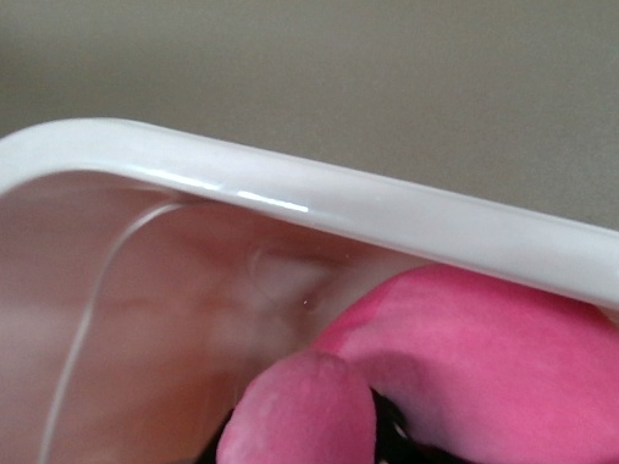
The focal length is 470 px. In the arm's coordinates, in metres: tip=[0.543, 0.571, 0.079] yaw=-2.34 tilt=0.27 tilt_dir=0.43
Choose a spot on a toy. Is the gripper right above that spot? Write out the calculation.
Toy: at (507, 364)
Spot straight below the gripper: (390, 371)
Error right in the picture ≈ 0.055 m
Error up in the picture ≈ 0.031 m
Picture right, in the arm's axes = (cos(yaw), sin(yaw)) = (cos(-2.34), sin(-2.34)) = (-0.696, -0.718)
Picture up, in the arm's axes = (-sin(yaw), cos(yaw)) = (0.718, -0.696)
Move = error right · picture right + error up · picture up = 0.055 · (-0.696, -0.718) + 0.031 · (0.718, -0.696) = (-0.016, -0.061) m
New position = tip + move = (0.543, 0.571) + (-0.016, -0.061) = (0.527, 0.510) m
Length of the move = √((-0.016)² + (-0.061)²) = 0.063 m
Lined up (within 0.02 m)? 0.063 ≥ 0.02, so no
